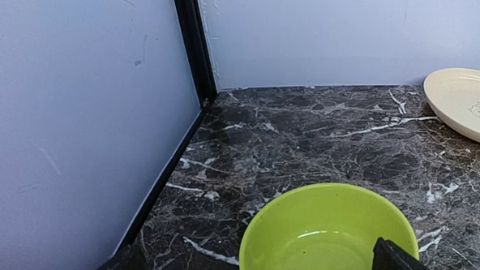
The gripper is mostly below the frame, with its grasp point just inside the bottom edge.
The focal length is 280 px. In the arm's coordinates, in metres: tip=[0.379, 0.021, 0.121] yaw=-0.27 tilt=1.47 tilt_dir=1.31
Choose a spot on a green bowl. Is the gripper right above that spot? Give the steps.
Green bowl: pixel (309, 243)
Where the gripper would land: below the image
Gap right in the image ≈ 0.027 m
Gap up in the image ≈ 0.068 m
Image right, in the arm's axes = (cos(yaw), sin(yaw)) = (cos(-0.27), sin(-0.27)) = (0.964, -0.267)
Image up, in the arm's axes = (-sin(yaw), cos(yaw)) = (0.267, 0.964)
Move = gap right * image right + gap up * image up = 0.027 * (0.964, -0.267) + 0.068 * (0.267, 0.964) = (0.044, 0.058) m
New position = tip + move = (0.379, 0.021) + (0.044, 0.058) = (0.423, 0.079) m
Length of the move = sqrt(0.044^2 + 0.058^2) = 0.073 m
Lined up (within 0.02 m)? 0.073 >= 0.02, so no
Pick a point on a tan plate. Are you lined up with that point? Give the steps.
Tan plate: pixel (476, 102)
Where the gripper would land: below the image
Gap right in the image ≈ 0.323 m
Gap up in the image ≈ 0.242 m
Image right, in the arm's axes = (cos(yaw), sin(yaw)) = (cos(-0.27), sin(-0.27)) = (0.964, -0.267)
Image up, in the arm's axes = (-sin(yaw), cos(yaw)) = (0.267, 0.964)
Move = gap right * image right + gap up * image up = 0.323 * (0.964, -0.267) + 0.242 * (0.267, 0.964) = (0.376, 0.147) m
New position = tip + move = (0.379, 0.021) + (0.376, 0.147) = (0.755, 0.168) m
Length of the move = sqrt(0.376^2 + 0.147^2) = 0.404 m
Lined up (within 0.02 m)? 0.404 >= 0.02, so no
